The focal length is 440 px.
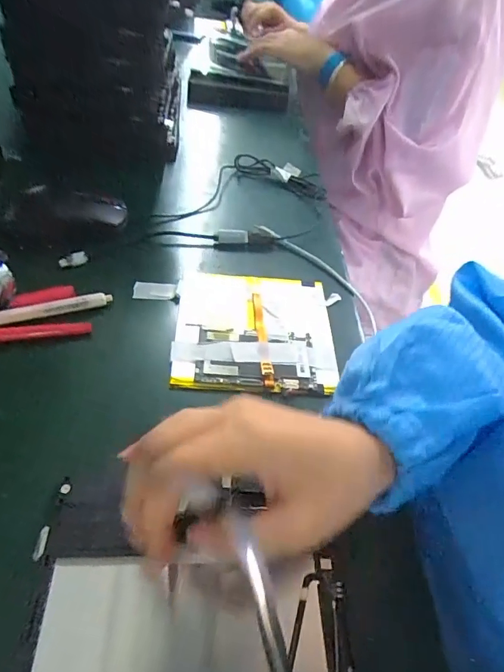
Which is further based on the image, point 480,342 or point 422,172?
point 422,172

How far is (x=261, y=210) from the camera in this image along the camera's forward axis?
1.583ft

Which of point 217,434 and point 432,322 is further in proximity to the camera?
point 432,322

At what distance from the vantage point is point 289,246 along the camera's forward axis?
44.5 centimetres

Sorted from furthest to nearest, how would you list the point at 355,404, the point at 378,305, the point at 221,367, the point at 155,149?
1. the point at 378,305
2. the point at 155,149
3. the point at 221,367
4. the point at 355,404

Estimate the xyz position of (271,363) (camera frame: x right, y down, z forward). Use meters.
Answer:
(0.015, 0.021, 0.338)

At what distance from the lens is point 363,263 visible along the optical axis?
0.824 m

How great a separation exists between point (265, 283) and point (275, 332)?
0.061 m

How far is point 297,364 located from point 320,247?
15.7 cm

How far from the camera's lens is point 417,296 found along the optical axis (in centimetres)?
106.1

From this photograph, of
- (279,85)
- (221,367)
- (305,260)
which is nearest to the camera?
(221,367)

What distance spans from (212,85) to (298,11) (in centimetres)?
116.7

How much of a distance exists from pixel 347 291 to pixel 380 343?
16.2 centimetres

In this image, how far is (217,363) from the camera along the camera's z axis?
33.2 centimetres

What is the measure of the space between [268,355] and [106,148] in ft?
1.013

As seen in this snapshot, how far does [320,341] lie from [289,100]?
19.71 inches

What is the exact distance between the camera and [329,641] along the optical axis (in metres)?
0.213

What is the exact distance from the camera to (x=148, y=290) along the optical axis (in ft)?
1.252

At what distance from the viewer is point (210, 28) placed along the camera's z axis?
86.8 cm

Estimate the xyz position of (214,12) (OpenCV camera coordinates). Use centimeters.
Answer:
(-8.2, -69.7, 94.4)

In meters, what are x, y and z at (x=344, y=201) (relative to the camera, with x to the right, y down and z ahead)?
(0.171, -0.251, 0.813)

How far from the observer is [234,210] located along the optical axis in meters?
0.480

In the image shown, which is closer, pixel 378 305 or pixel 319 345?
pixel 319 345
